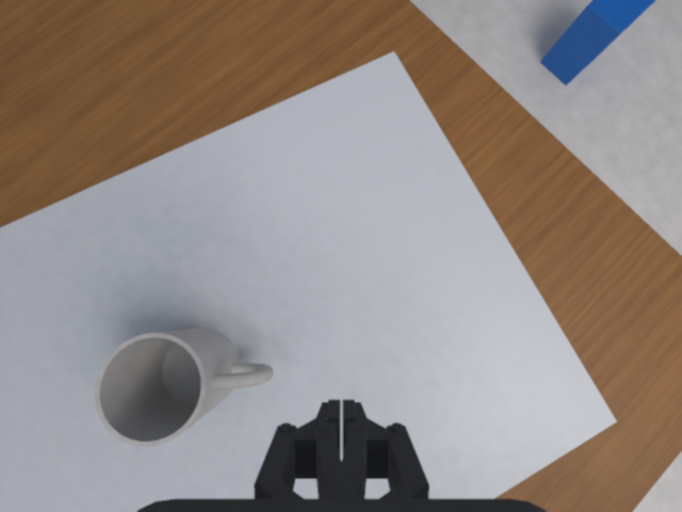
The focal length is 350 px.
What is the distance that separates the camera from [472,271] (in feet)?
1.096

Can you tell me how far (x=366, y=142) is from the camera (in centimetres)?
35.2

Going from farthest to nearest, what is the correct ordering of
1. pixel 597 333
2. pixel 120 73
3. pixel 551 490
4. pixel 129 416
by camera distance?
pixel 120 73 > pixel 597 333 > pixel 551 490 > pixel 129 416

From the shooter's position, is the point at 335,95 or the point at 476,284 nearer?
the point at 476,284

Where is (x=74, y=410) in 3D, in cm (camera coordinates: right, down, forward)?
(-23.0, 13.2, 30.2)

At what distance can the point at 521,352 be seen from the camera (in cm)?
32.3

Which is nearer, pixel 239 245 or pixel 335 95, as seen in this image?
pixel 239 245

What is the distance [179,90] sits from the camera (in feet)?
1.170

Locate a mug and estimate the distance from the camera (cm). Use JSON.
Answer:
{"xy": [168, 383], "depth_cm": 30.4}

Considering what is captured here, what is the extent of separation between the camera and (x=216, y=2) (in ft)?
1.230

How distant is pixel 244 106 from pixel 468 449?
0.387m

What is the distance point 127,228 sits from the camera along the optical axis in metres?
0.329

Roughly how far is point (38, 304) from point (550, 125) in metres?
1.429

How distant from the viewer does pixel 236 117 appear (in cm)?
35.4

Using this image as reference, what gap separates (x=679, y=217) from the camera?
3.854 ft

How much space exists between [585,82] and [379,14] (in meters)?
1.249

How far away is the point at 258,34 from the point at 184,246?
0.775ft

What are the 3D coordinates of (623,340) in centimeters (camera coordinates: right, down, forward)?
(26.6, 8.0, 33.0)
